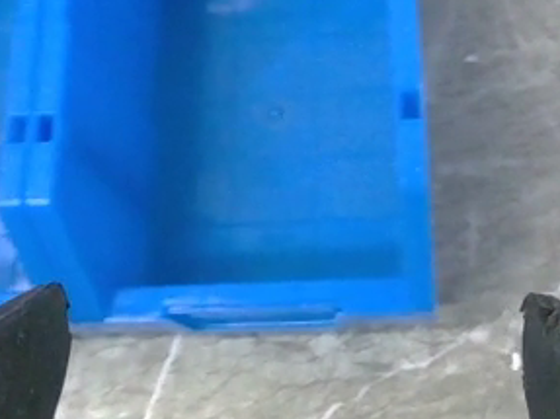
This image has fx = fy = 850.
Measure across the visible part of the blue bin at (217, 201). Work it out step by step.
Actual size: about 15.1 cm
Opposite edges: (33, 50), (417, 30)
Size in pixels = sqrt((417 - 33)^2 + (50 - 30)^2) = 385 px
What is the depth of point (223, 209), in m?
0.424
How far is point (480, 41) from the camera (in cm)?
43.6
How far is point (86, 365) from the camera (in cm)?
41.1
